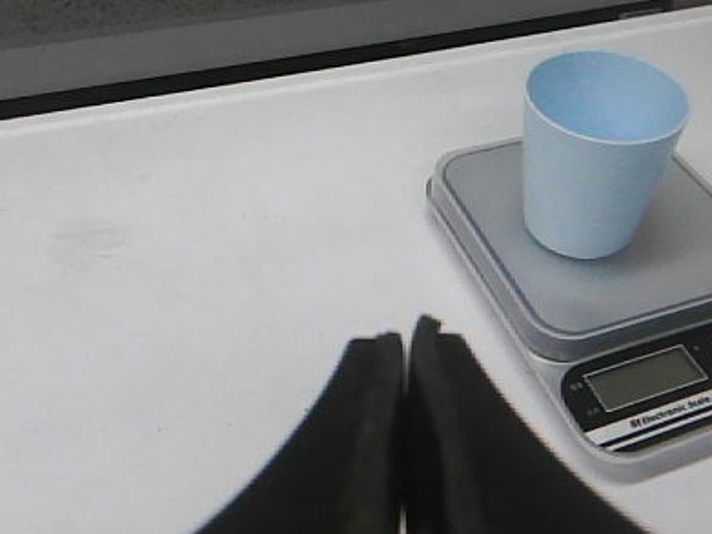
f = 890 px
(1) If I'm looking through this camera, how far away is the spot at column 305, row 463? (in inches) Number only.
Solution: 3
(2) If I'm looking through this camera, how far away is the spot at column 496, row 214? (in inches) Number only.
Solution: 18
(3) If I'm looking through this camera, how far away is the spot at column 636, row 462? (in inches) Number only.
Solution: 16
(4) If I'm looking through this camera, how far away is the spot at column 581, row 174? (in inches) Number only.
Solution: 16
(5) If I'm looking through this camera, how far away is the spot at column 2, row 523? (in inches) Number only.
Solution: 15
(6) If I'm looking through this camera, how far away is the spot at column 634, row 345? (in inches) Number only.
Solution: 17
